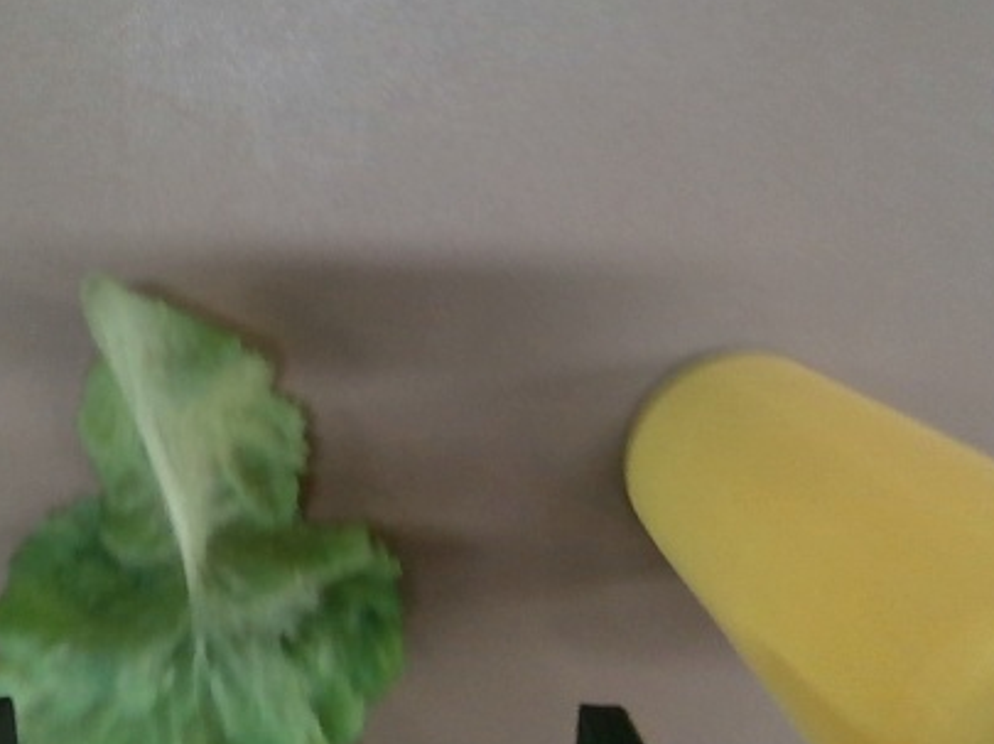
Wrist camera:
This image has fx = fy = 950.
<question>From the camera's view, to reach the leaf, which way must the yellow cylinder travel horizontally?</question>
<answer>left</answer>
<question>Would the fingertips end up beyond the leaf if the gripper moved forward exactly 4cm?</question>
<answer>no</answer>
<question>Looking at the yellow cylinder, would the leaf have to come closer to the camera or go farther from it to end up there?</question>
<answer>closer</answer>
